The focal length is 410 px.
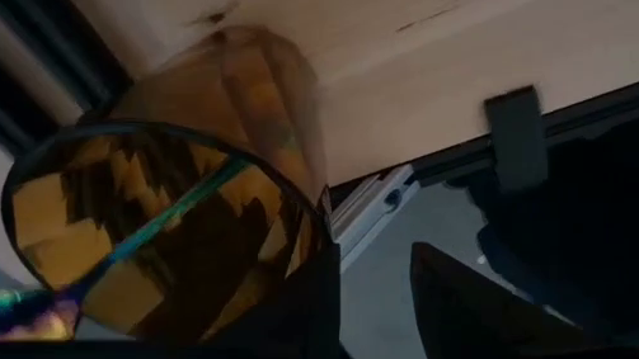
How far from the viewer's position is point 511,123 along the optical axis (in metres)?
0.206

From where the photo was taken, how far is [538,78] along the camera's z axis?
7.70 inches

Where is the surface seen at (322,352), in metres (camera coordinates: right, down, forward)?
(0.001, 0.030, 0.071)

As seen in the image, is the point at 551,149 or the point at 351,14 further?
the point at 551,149

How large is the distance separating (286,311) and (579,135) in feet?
0.679

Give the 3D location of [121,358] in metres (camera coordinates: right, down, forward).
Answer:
(-0.016, 0.015, 0.034)

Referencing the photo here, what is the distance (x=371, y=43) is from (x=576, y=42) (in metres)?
0.094

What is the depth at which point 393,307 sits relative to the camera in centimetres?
31.1

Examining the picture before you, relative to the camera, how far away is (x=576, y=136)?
8.25 inches

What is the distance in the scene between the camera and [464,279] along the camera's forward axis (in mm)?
78

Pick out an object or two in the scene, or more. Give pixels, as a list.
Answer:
- translucent amber cup [230, 254]

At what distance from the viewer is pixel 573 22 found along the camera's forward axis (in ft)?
0.585

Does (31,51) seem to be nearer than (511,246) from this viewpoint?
Yes

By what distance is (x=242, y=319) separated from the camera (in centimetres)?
6.5

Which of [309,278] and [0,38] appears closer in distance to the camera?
[309,278]

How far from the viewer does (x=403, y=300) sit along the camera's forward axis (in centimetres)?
30.5

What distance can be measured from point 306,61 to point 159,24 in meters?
0.070

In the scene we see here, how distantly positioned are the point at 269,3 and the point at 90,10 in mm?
83
